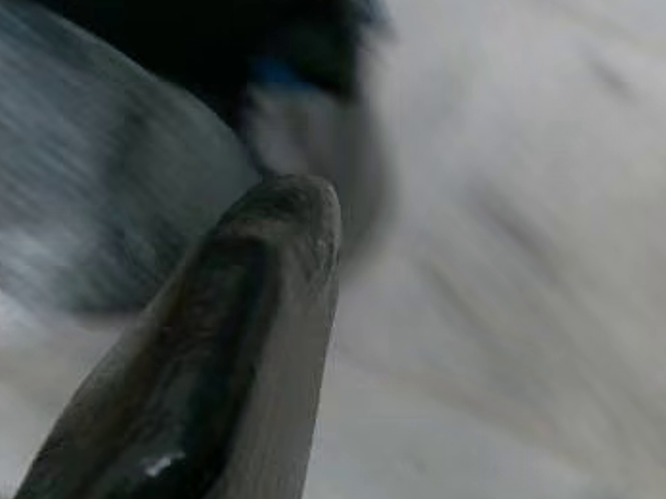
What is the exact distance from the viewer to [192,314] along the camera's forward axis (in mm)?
67

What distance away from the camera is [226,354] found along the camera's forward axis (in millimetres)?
63

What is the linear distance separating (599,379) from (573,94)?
0.256 meters

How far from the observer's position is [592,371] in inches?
25.52

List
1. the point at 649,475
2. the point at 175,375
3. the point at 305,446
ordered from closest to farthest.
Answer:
the point at 175,375
the point at 305,446
the point at 649,475

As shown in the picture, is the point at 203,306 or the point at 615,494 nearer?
the point at 203,306

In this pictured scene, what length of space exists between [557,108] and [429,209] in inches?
5.97

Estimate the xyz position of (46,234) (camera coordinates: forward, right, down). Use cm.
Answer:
(53.2, -18.3, -1.2)

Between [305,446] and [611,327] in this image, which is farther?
[611,327]

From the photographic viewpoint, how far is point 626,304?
650mm

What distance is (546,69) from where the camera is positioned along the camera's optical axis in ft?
2.321

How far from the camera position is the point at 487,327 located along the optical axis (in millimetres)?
675

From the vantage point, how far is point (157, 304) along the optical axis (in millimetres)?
70

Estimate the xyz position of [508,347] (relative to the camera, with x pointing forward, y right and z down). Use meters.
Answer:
(0.668, 0.149, 0.083)

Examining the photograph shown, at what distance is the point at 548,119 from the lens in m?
0.695

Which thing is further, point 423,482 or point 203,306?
point 423,482

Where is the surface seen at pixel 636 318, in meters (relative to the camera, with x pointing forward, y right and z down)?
(0.647, 0.256, 0.059)

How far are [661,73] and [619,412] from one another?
30.9 cm

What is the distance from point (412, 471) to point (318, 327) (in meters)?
0.616

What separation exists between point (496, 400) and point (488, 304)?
80mm

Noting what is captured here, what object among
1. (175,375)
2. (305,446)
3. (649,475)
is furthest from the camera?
(649,475)

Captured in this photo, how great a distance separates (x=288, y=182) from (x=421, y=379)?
61.0 centimetres

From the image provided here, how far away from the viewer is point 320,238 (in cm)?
8.9
